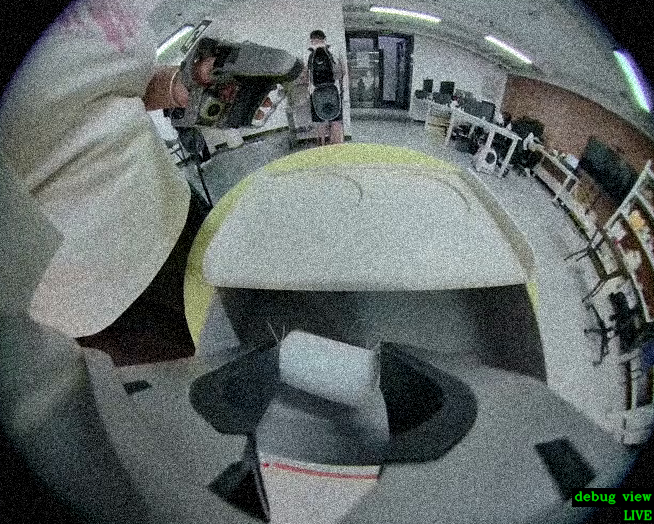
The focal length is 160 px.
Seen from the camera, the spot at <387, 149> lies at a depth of 381 millimetres.
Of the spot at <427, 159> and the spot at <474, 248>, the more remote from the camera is the spot at <427, 159>.
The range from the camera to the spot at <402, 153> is 364 millimetres.
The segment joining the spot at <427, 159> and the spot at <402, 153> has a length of 66 millimetres.
